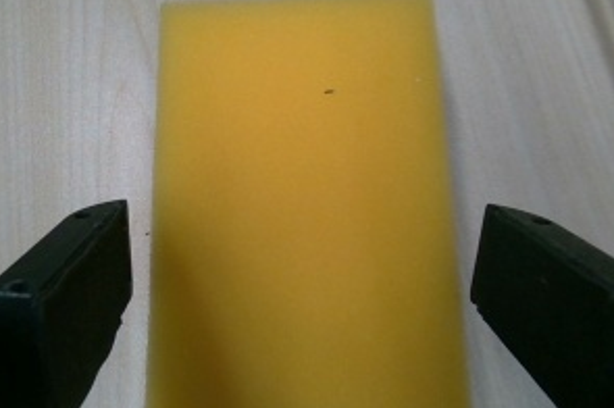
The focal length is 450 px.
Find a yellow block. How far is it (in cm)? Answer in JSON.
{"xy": [304, 348], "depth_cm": 8.1}
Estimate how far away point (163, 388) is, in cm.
8.1
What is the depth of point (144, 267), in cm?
13.4
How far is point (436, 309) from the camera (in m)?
0.09
